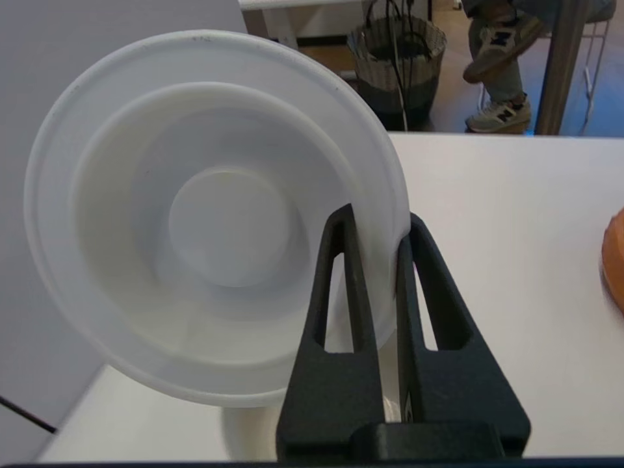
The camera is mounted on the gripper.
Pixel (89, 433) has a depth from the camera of 310mm.
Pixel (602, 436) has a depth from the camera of 245mm.
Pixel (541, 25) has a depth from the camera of 1140mm.
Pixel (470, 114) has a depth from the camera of 1516mm.
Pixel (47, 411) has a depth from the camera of 310mm.
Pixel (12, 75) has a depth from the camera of 259mm.
